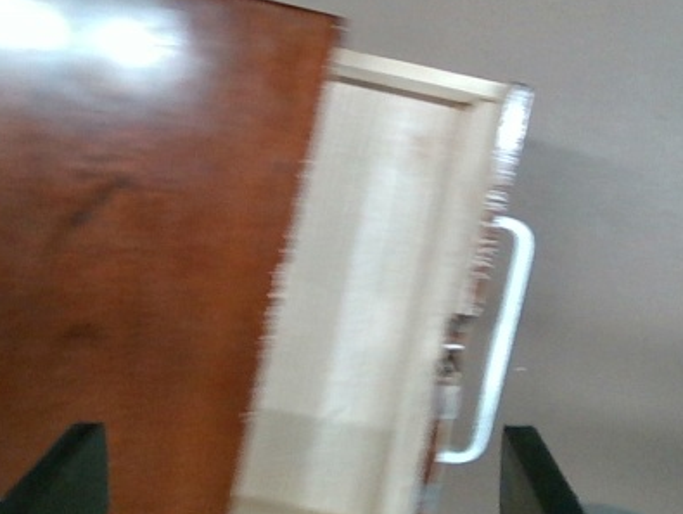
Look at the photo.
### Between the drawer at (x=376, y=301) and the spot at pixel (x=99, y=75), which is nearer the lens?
the spot at pixel (x=99, y=75)

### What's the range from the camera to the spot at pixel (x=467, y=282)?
~39.8 centimetres

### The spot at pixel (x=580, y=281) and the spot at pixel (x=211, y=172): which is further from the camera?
the spot at pixel (x=580, y=281)

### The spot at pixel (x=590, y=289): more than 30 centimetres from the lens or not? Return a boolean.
true

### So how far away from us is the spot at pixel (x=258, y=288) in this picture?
~37.9 centimetres

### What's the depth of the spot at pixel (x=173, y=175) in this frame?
~37.3 centimetres

